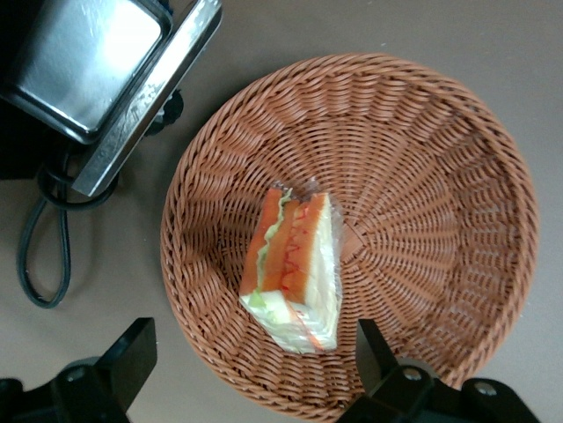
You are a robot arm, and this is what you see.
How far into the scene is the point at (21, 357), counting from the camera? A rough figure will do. 32 centimetres
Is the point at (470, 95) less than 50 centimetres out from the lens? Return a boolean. true
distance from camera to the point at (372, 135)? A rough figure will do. 29 centimetres
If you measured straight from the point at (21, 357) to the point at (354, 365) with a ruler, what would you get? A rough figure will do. 31 centimetres
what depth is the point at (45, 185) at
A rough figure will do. 28 centimetres
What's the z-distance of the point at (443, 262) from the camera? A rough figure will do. 31 centimetres
